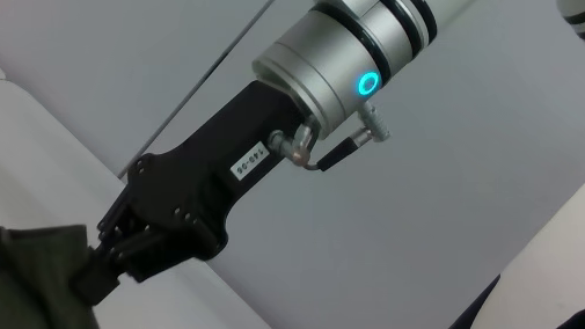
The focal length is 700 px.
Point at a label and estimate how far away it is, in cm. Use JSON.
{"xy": [238, 167], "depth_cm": 38.1}
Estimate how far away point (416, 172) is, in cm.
78.3
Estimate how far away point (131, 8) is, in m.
0.861
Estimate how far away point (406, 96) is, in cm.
78.8
